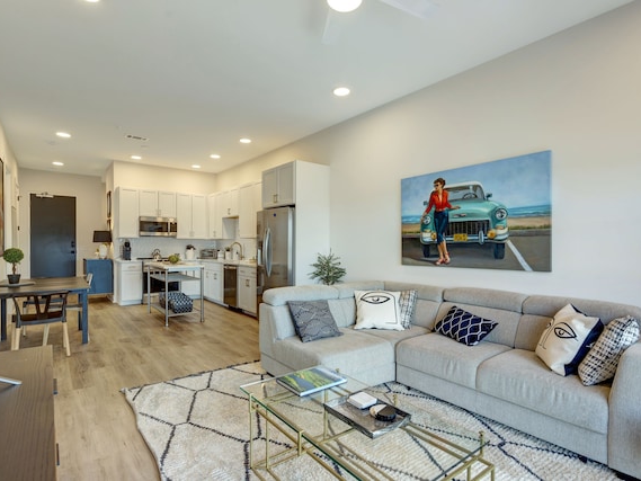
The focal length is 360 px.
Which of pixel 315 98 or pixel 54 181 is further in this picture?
pixel 54 181

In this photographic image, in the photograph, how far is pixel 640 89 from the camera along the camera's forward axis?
245cm

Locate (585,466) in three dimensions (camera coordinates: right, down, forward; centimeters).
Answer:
(144, 124, 200)

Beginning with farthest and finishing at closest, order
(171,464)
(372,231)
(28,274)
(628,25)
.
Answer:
(28,274)
(372,231)
(628,25)
(171,464)

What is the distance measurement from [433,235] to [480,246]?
0.49 meters

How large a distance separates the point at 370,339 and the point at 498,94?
2387 millimetres

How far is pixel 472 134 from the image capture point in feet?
11.0

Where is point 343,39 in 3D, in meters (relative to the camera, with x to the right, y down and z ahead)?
(0.17, -1.56, 2.81)

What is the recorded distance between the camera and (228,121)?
4.61 m

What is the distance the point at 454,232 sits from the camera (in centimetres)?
348

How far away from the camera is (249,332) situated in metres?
4.77

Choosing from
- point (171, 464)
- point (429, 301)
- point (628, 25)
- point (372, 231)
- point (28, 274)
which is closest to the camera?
point (171, 464)

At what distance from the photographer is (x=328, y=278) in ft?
15.0

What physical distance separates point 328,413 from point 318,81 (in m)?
2.95

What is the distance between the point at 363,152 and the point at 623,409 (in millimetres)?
3351

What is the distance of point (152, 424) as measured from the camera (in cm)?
238

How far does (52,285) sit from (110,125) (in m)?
2.19

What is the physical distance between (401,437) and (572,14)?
3.00 meters

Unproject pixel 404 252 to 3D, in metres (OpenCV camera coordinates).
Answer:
(0.91, 0.13, 3.89)

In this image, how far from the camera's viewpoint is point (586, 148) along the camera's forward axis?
2.68 metres

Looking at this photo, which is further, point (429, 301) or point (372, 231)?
point (372, 231)

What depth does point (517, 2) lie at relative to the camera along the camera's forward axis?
2429 millimetres
